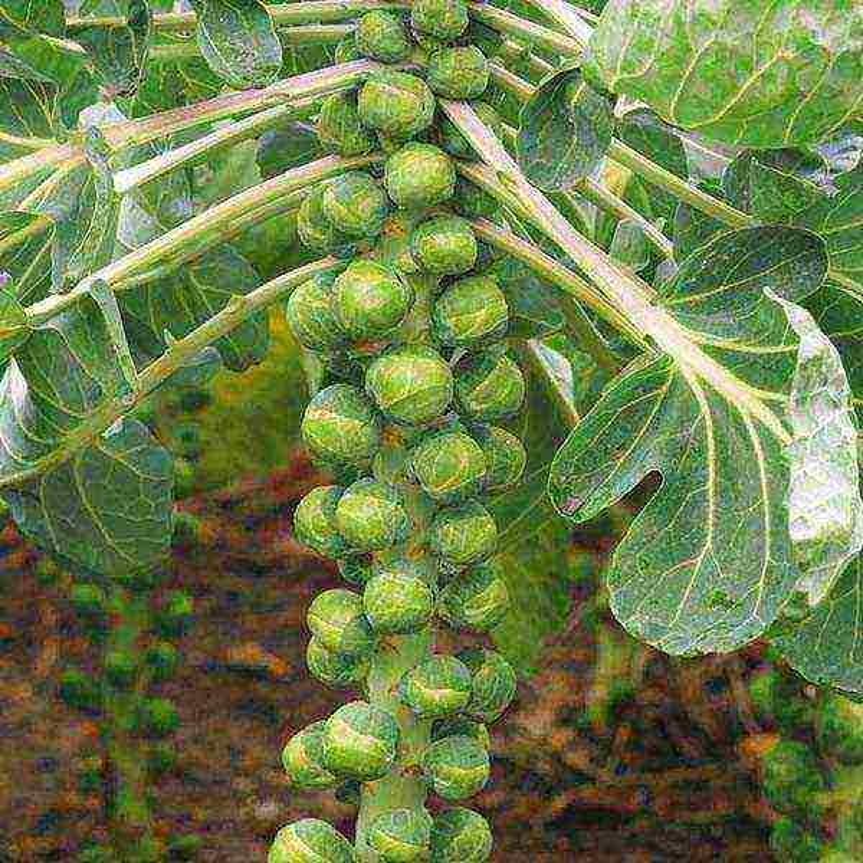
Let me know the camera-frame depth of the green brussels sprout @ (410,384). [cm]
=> 90.1 cm.
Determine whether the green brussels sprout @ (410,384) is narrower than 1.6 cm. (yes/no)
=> No.
